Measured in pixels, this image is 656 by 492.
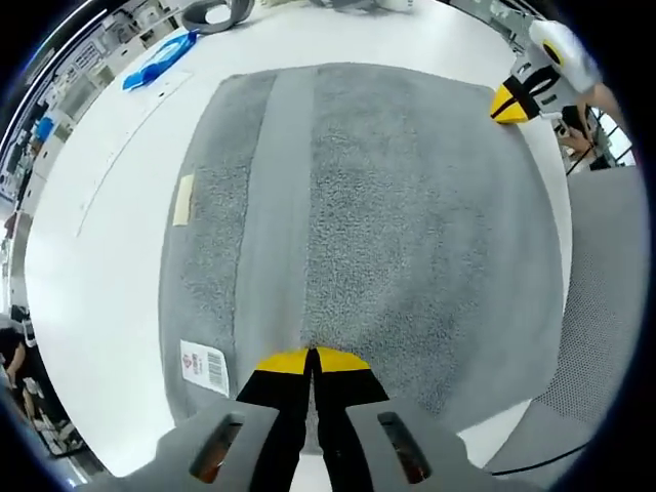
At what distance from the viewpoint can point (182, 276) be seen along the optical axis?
0.13 metres

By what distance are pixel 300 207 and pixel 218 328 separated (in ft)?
0.31

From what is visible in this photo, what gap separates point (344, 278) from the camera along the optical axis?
0.394 ft

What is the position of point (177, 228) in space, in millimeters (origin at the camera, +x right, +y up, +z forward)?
(-109, 16, 140)

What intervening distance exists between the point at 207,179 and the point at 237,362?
0.433 ft

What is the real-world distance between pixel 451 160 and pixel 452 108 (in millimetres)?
55

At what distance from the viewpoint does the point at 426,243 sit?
0.378 feet

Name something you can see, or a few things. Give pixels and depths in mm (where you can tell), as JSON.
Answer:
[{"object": "round white table", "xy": [113, 246]}, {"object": "small cream label", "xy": [185, 200], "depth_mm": 144}, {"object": "white barcode tag", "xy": [202, 366], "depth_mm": 117}]

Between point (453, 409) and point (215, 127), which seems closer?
point (453, 409)

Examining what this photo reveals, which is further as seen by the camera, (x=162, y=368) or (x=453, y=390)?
(x=162, y=368)

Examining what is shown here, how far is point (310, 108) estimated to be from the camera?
0.14 meters

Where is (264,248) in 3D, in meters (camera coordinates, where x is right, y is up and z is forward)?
(-0.034, 0.001, 0.129)

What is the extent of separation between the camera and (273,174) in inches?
5.43

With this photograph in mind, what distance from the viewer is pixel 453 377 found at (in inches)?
3.91

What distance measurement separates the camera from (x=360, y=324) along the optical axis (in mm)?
114

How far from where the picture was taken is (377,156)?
12.8cm

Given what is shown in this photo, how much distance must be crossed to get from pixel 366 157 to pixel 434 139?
51 mm

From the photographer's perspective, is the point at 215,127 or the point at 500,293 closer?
the point at 500,293
